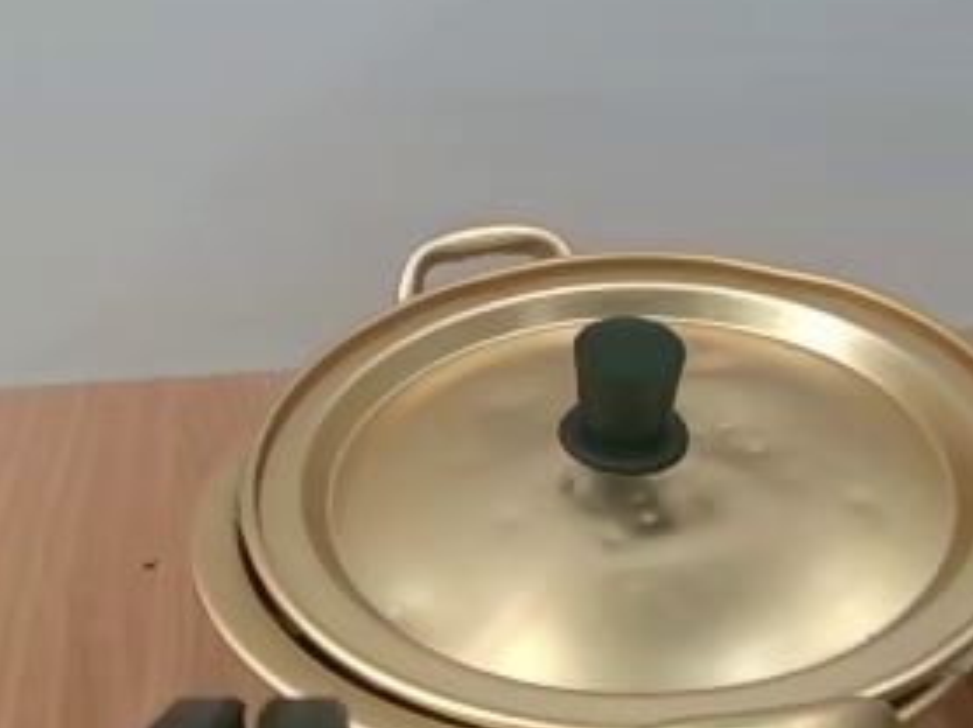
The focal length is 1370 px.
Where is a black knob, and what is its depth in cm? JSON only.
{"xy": [624, 432], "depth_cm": 27.8}
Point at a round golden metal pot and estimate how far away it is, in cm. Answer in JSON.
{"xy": [631, 694], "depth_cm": 21.9}
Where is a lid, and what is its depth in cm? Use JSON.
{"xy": [593, 495], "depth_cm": 27.9}
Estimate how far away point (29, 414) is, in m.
0.471
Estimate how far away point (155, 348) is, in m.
0.485
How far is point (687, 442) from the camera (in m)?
0.286
